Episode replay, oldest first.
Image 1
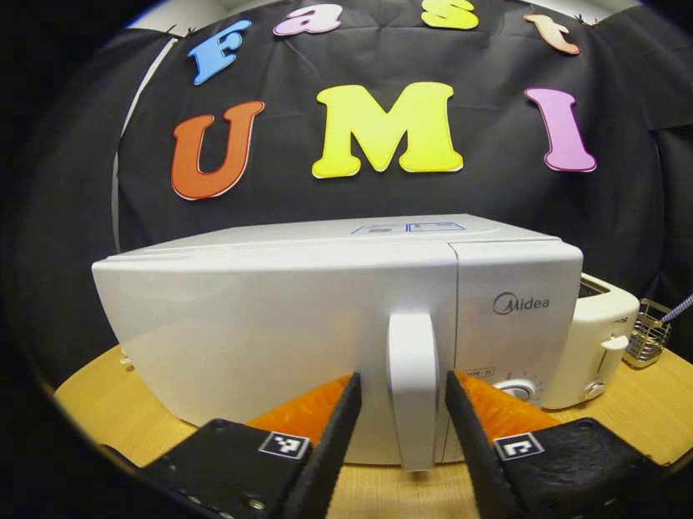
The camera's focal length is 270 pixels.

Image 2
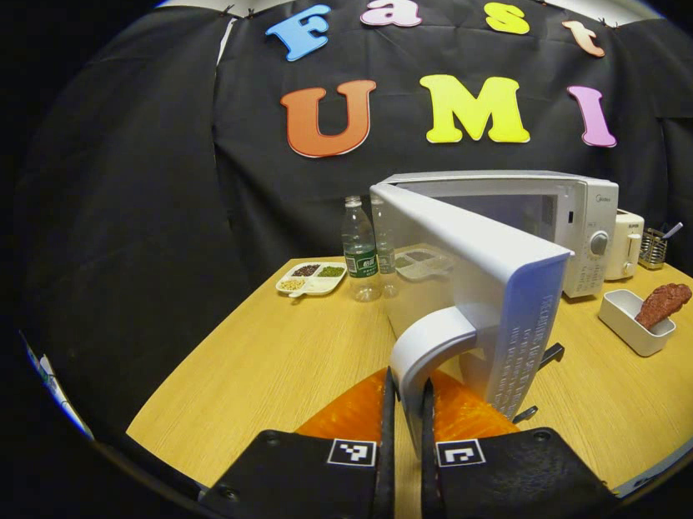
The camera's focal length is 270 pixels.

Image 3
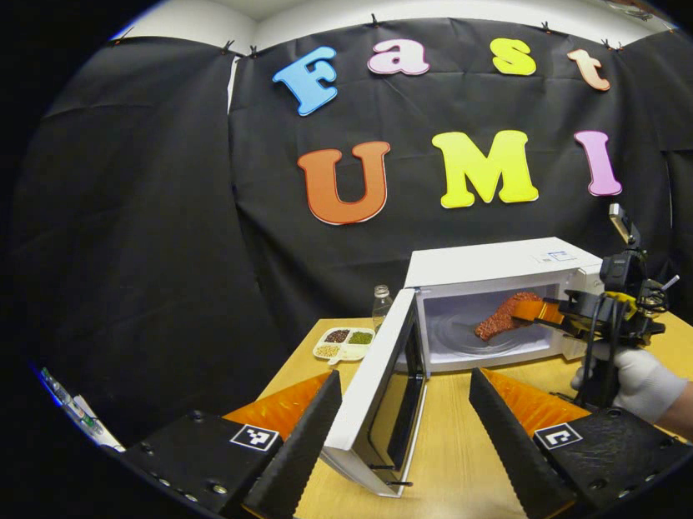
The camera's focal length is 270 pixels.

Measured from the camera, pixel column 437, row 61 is 26.2 inches away.
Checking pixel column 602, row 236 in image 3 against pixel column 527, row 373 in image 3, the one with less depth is pixel column 527, row 373 in image 3.
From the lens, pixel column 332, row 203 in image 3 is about 33.1 inches away.
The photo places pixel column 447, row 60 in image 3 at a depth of 25.8 inches.
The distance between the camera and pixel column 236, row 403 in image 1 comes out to 6.1 inches.
